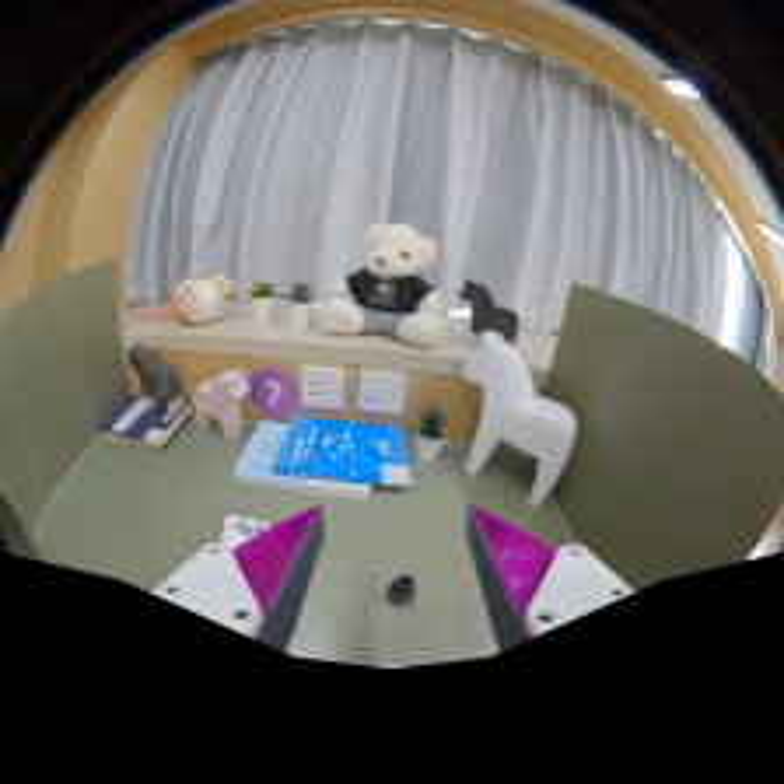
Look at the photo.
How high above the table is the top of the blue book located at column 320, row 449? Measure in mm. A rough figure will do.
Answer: The top of the blue book located at column 320, row 449 is 35 millimetres above the table.
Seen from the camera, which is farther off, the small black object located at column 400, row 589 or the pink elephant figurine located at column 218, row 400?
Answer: Given the small black object located at column 400, row 589 and the pink elephant figurine located at column 218, row 400, the farther one from the lens is the pink elephant figurine.
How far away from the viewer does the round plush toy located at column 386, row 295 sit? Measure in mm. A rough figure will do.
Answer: As far as I can tell, the round plush toy located at column 386, row 295 is 599 millimetres from the camera.
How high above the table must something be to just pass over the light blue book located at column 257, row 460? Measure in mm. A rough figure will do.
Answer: The top of the light blue book located at column 257, row 460 is 20 millimetres above the table.
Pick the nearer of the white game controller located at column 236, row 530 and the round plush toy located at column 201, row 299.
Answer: From the camera's viewpoint, the closer of the white game controller located at column 236, row 530 and the round plush toy located at column 201, row 299 is the white game controller.
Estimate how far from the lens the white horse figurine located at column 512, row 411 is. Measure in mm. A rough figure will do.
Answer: The depth of the white horse figurine located at column 512, row 411 is 486 millimetres.
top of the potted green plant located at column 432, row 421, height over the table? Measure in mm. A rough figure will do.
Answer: Measured up from the table, the highest point of the potted green plant located at column 432, row 421 is at 102 millimetres.
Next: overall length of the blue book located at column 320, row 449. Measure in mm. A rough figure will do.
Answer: In real life, the blue book located at column 320, row 449 is about 234 millimetres long.
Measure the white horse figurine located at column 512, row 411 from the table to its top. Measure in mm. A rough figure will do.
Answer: The white horse figurine located at column 512, row 411 stands 247 millimetres high.
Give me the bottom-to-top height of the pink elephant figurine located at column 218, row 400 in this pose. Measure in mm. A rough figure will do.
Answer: The pink elephant figurine located at column 218, row 400 stands 147 millimetres high.
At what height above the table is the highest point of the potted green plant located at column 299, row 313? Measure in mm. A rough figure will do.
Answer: The top of the potted green plant located at column 299, row 313 is 283 millimetres above the table.
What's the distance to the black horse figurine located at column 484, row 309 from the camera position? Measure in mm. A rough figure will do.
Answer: From where the picture was taken, the black horse figurine located at column 484, row 309 is about 610 millimetres away.
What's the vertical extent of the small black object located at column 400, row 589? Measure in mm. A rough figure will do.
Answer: As it sits, the small black object located at column 400, row 589 is 59 millimetres tall.
